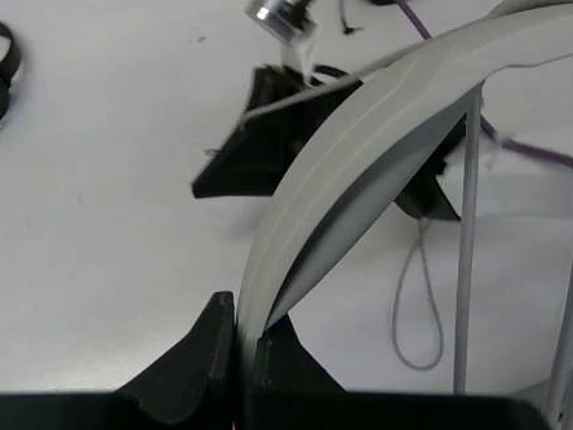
The z-distance from the camera to the wide headband located at [376, 92] is 10 centimeters.
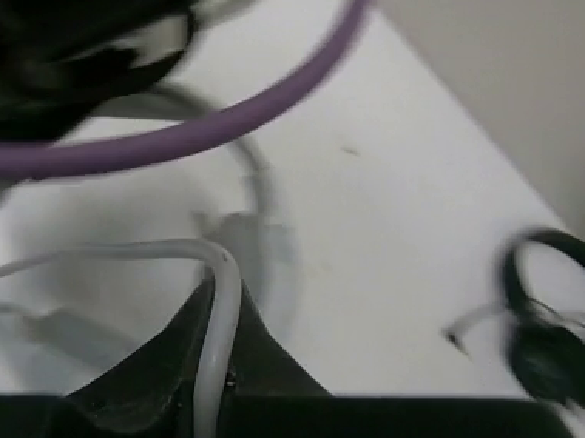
The z-distance from the camera to the spot at [25, 60] is 17 centimeters.
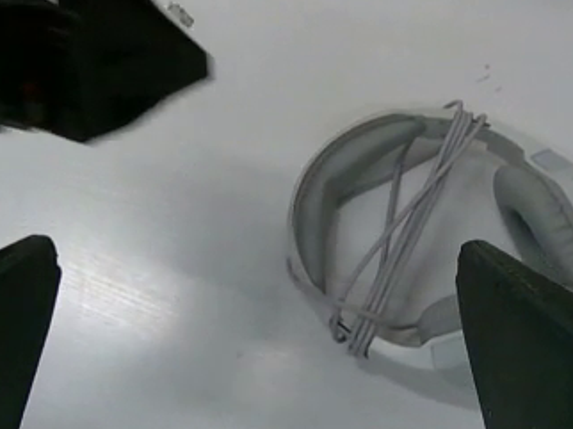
The z-distance from the camera to the spot at [483, 294] is 13 centimeters.
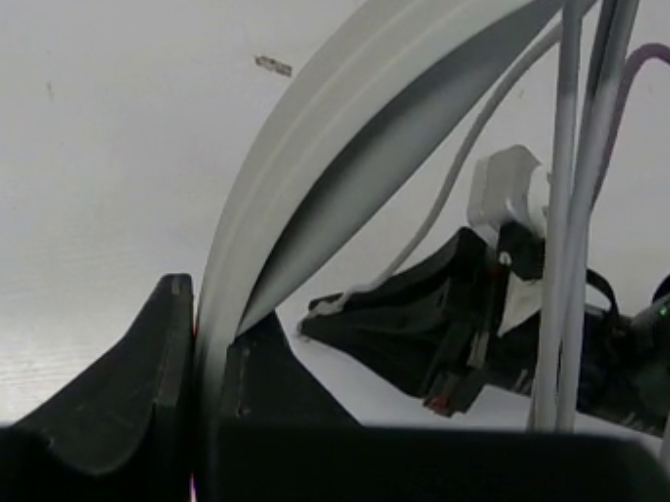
The z-distance from the camera to the headband located at [407, 71] is 11 centimeters.
